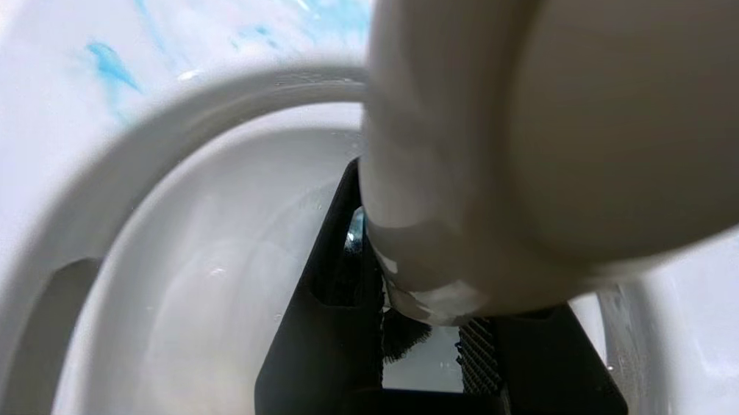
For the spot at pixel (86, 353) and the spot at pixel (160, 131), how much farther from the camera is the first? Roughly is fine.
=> About 5 centimeters.
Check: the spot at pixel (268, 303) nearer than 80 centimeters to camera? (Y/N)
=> Y.
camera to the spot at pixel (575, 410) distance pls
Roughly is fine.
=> About 7 centimeters.
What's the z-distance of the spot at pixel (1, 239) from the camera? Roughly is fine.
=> About 20 centimeters.
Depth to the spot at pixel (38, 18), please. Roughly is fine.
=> About 19 centimeters.
